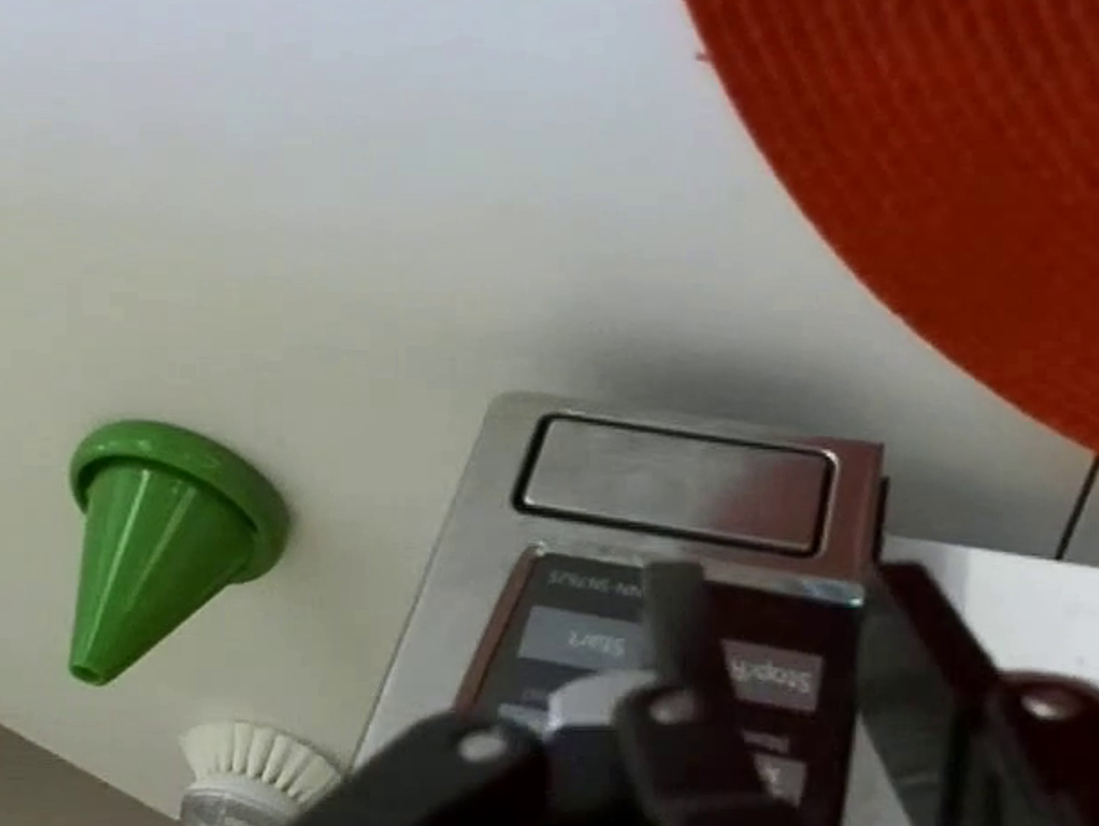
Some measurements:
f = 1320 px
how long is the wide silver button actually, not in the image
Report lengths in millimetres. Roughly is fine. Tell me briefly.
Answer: 64 millimeters, roughly.
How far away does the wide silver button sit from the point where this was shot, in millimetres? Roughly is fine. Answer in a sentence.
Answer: I'd estimate 281 millimeters.
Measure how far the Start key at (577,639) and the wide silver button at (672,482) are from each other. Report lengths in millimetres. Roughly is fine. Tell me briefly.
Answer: Approximately 43 millimeters.
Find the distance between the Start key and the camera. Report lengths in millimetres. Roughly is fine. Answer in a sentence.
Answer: I'd say 258 millimeters.
